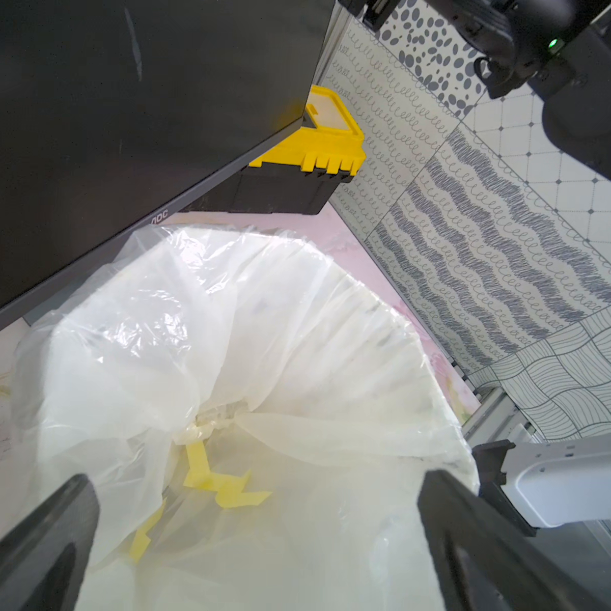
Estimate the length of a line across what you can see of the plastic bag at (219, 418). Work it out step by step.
Physical size ≈ 22.8 cm
Endpoints: (12, 418), (454, 418)
Size in pixels = 454 − 12 = 442 px
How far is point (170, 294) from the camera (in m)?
0.188
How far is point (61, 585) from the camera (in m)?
0.082
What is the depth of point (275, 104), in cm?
42.0
